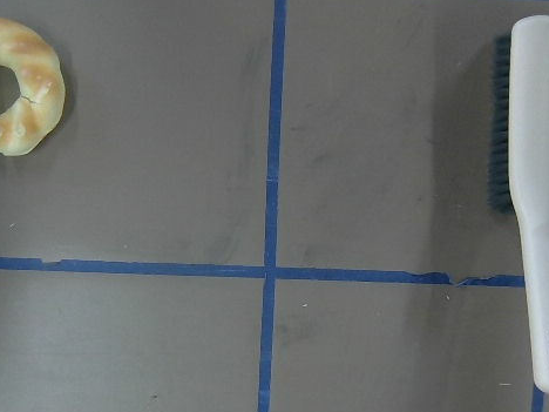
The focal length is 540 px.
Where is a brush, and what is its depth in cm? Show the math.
Position in the image: (529, 58)
Endpoints: (523, 19), (532, 357)
Size in the image = √((532 - 523)² + (357 - 19)²) = 338 px
True size ≈ 24.7 cm
Distance from the camera = focal length × true size / size in the image = 540 × 24.7 / 338 = 39.5 cm
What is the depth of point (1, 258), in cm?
45.3
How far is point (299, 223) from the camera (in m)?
0.456
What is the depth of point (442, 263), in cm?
46.1
